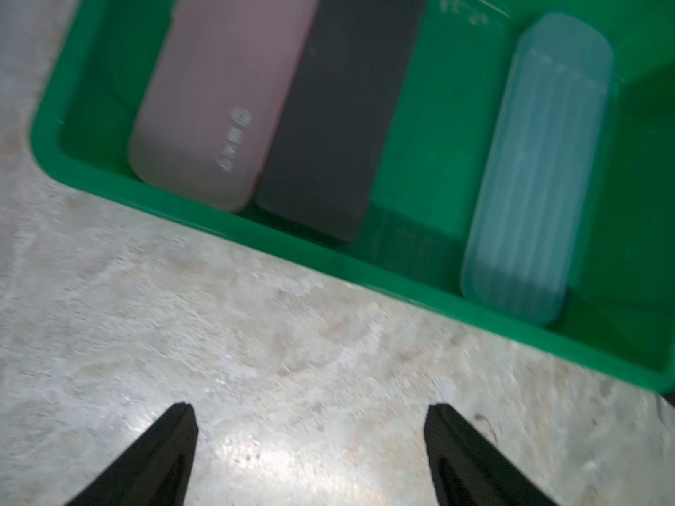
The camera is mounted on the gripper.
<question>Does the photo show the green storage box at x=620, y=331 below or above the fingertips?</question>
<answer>Above</answer>
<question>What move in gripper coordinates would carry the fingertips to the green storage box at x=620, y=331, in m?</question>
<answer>Right 0.205m, down 0.039m, forward 0.083m</answer>
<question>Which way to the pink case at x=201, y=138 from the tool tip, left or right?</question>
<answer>Left</answer>
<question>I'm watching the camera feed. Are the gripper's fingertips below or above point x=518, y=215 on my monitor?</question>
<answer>Below</answer>
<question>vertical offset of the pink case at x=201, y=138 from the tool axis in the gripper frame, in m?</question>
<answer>Up 0.070m</answer>
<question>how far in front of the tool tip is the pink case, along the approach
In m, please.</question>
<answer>Approx. 0.114m</answer>
